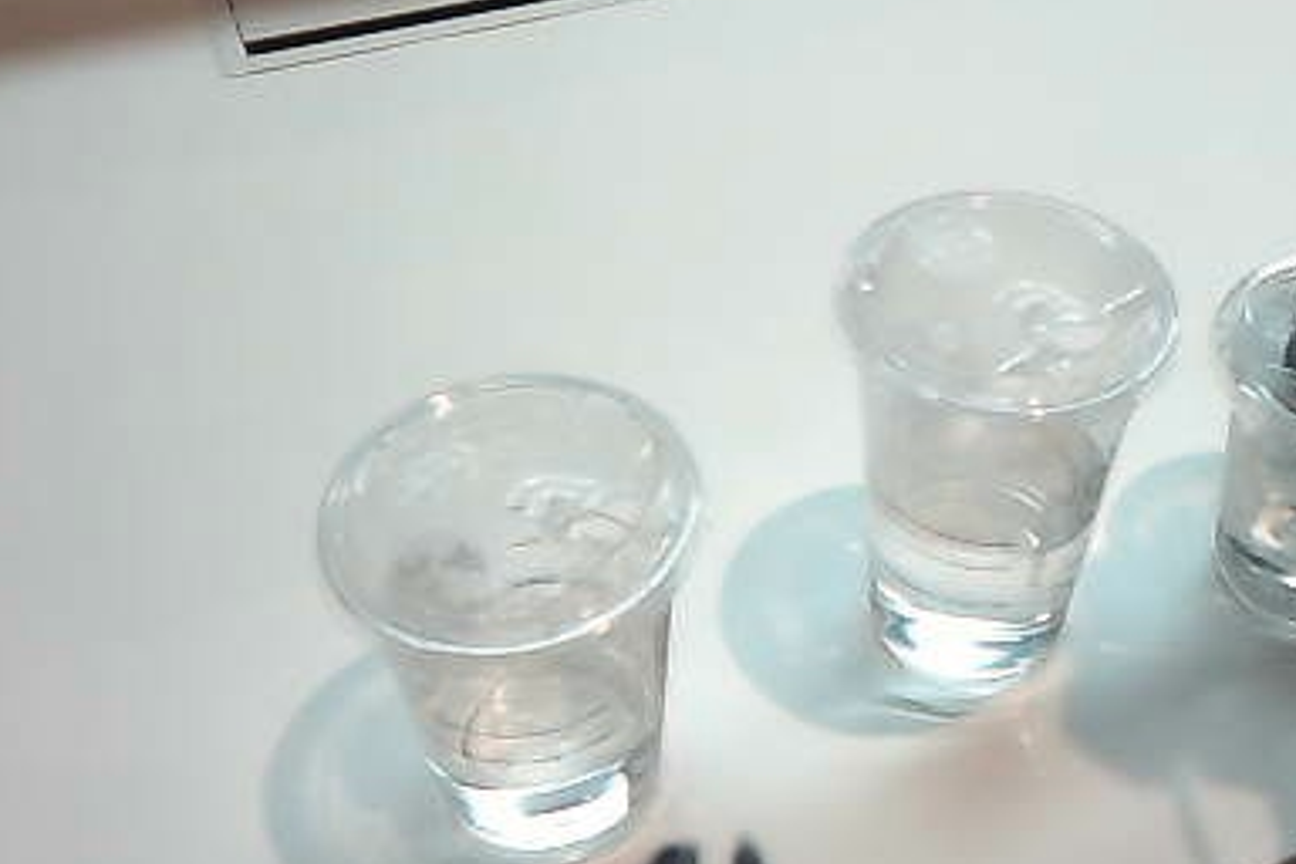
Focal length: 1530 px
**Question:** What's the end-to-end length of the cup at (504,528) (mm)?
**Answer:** 132 millimetres

